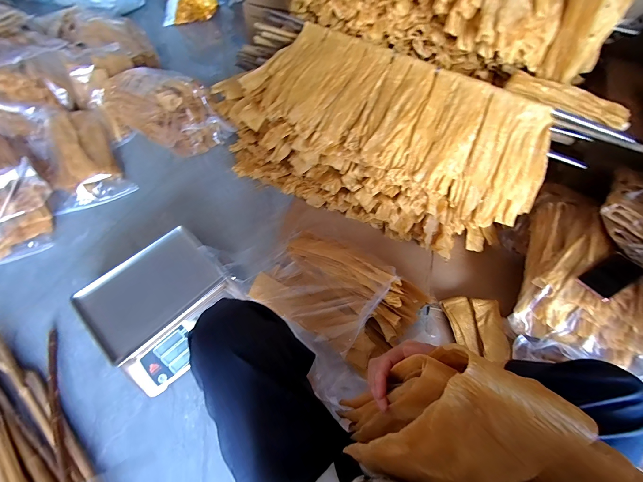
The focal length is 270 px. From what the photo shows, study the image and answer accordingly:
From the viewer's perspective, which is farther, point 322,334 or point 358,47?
point 358,47

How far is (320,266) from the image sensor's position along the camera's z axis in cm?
73.6

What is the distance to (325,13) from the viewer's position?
92.4 centimetres

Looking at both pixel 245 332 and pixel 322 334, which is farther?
pixel 322 334

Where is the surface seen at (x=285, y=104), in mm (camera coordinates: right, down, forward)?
(-104, -400, 807)

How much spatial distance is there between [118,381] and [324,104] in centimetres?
94.2

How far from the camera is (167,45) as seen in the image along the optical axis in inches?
70.21

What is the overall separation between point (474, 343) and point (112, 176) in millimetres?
1283

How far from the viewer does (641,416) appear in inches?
15.95

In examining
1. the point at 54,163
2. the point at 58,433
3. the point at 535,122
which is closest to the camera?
the point at 58,433

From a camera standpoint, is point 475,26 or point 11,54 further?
point 11,54

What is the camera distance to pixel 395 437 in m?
0.236

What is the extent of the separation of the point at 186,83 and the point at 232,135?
0.744ft

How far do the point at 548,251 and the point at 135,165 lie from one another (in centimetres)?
140.8

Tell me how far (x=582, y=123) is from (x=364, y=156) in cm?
57.6

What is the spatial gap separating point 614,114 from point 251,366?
40.08 inches

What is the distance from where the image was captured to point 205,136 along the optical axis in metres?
1.036

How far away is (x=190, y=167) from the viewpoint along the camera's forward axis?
1.046 m

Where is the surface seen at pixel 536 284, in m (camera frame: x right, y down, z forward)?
(0.569, 0.116, 0.726)

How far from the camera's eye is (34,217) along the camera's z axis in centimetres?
84.2

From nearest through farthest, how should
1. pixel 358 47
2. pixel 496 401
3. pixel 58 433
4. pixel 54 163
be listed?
1. pixel 496 401
2. pixel 58 433
3. pixel 358 47
4. pixel 54 163

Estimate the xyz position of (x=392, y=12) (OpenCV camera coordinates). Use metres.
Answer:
(0.221, -0.709, 0.851)

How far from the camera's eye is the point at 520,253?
0.888 metres
